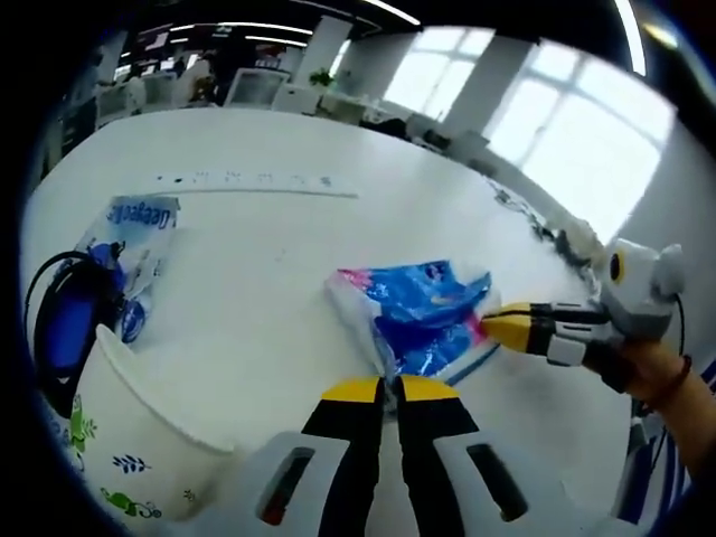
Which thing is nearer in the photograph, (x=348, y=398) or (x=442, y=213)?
(x=348, y=398)

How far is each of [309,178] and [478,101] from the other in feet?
9.42

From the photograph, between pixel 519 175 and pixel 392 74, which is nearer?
pixel 519 175

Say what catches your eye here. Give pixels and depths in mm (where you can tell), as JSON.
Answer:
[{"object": "white table", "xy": [269, 269], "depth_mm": 160}, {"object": "blue-printed packet", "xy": [140, 224]}, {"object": "white power strip", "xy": [252, 181], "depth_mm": 231}, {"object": "white paper cup", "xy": [134, 448]}]

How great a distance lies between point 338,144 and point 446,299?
17.34 inches

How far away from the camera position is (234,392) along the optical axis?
0.309ft

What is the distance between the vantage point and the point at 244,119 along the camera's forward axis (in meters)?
0.42

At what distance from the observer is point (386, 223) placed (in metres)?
0.28

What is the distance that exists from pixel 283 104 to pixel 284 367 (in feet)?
9.54

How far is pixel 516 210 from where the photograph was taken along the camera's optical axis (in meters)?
0.81

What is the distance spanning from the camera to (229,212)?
0.601ft

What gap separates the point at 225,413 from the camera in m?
0.08

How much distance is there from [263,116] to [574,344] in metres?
0.75

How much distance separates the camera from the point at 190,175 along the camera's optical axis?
0.20 m

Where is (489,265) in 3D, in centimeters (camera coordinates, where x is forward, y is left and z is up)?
(31.5, -15.3, 1.5)

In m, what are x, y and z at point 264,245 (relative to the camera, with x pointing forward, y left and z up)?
(0.174, 0.094, 0.025)

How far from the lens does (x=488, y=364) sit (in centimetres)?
17.9
